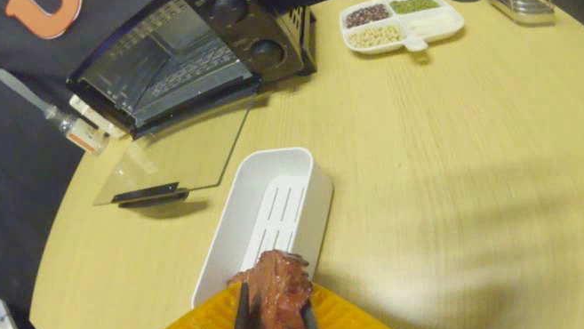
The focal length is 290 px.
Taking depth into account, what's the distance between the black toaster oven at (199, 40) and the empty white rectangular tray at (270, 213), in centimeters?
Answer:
~46.9 cm.
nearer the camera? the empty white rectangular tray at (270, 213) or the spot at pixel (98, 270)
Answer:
The empty white rectangular tray at (270, 213).
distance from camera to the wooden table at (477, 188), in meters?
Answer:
~0.173 m.
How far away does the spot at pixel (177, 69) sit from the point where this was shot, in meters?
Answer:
~0.482 m.
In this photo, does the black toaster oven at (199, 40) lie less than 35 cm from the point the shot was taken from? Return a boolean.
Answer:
False
